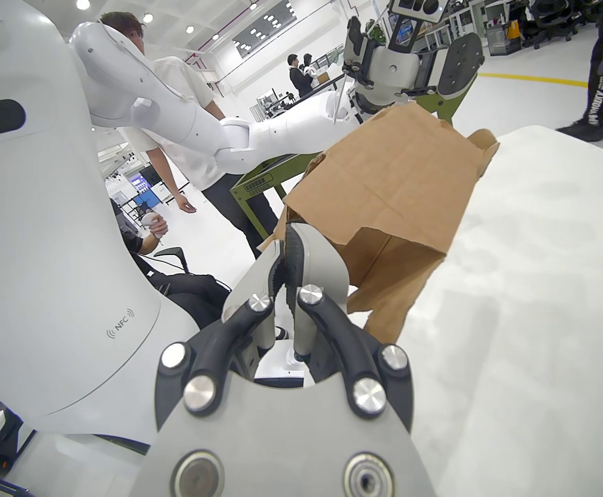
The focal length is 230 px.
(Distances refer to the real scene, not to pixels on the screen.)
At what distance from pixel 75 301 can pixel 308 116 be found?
419mm

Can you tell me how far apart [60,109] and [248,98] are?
6721mm

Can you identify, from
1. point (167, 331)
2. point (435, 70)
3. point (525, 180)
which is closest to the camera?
point (435, 70)

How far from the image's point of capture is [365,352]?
0.066 meters

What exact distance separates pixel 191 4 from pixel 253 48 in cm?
158.6

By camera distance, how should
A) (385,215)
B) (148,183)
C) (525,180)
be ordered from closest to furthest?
(385,215)
(525,180)
(148,183)

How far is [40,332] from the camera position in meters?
0.202

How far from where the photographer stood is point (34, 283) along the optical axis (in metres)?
0.195

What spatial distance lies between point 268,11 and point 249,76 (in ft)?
4.857

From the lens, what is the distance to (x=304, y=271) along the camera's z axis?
3.62 inches

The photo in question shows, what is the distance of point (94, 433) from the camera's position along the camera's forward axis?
25.3cm

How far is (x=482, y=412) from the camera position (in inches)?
8.37

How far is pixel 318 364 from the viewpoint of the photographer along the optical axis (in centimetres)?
8.2

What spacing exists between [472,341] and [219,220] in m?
3.165

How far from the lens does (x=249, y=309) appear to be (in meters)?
0.082

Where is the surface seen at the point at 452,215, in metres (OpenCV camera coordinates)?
(0.098, -0.018, 0.128)

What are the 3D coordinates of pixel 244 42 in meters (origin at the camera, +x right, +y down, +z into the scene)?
(-1.052, -5.013, 5.279)

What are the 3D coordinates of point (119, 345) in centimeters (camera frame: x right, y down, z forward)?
(-19.4, 11.5, 25.8)

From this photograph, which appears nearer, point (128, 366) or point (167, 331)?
point (128, 366)

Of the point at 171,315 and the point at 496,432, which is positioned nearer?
the point at 496,432

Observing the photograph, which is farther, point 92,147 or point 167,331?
point 167,331

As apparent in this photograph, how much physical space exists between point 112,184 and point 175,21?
12.054 feet

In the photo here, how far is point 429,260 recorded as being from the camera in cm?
12.1
